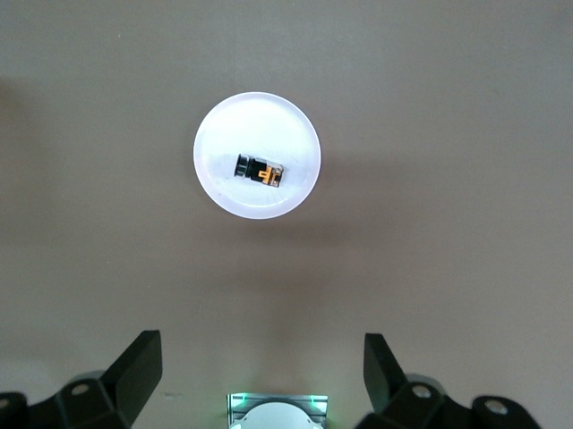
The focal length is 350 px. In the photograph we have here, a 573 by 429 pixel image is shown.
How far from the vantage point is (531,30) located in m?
0.465

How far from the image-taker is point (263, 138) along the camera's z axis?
0.513 meters

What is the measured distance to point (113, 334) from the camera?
63.0cm

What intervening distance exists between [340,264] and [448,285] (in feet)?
0.622

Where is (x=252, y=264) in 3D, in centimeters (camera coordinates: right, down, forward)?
(-6.0, 8.1, 58.0)

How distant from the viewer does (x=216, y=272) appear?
586 mm

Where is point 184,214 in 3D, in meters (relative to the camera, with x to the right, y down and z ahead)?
(-0.166, -0.002, 0.555)

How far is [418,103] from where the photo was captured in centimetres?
49.6

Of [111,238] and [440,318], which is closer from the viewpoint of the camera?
[111,238]

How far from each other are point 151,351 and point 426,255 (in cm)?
51.5

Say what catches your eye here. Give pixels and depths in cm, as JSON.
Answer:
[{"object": "plate", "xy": [269, 121], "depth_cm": 50.5}]

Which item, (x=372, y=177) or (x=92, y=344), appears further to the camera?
(x=92, y=344)

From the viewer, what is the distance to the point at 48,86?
49.4cm

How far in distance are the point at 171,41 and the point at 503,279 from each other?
2.101 feet

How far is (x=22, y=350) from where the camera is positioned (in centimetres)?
64.4

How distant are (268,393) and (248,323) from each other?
0.166 m

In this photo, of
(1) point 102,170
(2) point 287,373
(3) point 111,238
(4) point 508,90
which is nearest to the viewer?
(4) point 508,90

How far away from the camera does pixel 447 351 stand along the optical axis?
2.071ft
